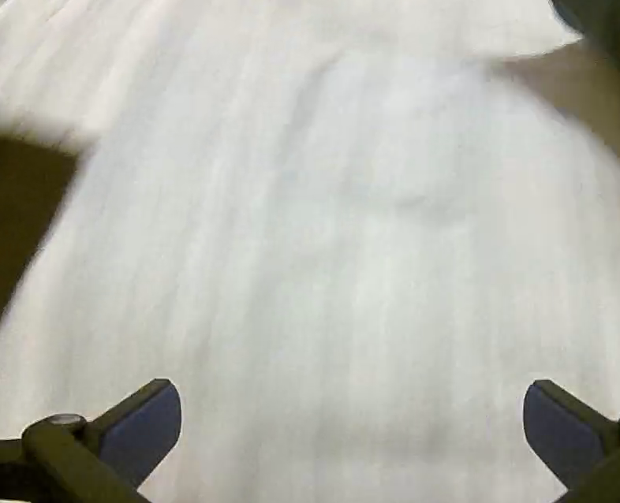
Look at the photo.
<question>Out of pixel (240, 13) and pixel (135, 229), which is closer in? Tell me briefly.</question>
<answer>Depth-wise, of pixel (240, 13) and pixel (135, 229), the nearer is pixel (135, 229).</answer>
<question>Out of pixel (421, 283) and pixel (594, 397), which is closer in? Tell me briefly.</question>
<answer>Depth-wise, of pixel (421, 283) and pixel (594, 397), the nearer is pixel (594, 397).</answer>
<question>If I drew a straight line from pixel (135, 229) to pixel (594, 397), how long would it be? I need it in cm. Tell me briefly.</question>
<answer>Straight-line distance, pixel (135, 229) to pixel (594, 397): 25.5 cm.</answer>
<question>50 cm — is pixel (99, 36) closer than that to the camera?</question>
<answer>yes</answer>
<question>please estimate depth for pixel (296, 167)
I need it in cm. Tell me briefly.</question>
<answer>Pixel (296, 167) sits 35.1 cm from the camera.</answer>
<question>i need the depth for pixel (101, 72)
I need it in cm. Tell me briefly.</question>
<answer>From where the picture was taken, pixel (101, 72) is about 36.2 cm away.</answer>
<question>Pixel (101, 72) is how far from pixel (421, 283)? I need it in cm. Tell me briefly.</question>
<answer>The actual distance between pixel (421, 283) and pixel (101, 72) is close to 24.7 cm.</answer>
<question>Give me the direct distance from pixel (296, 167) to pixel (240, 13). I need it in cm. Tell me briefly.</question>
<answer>Pixel (296, 167) and pixel (240, 13) sit about 15.2 cm from each other.</answer>
